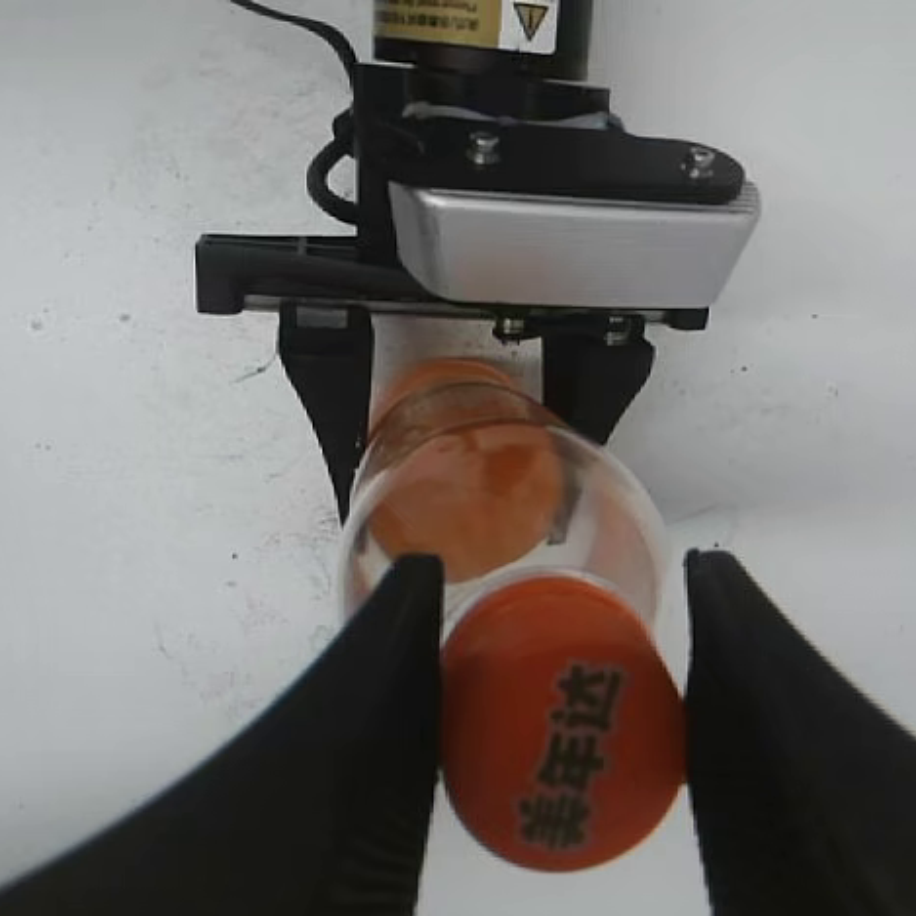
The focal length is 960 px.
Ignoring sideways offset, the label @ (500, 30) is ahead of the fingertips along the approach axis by 15.1 centimetres.
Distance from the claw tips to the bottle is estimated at 1.4 centimetres.
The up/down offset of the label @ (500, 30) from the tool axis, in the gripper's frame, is 6.5 centimetres up.
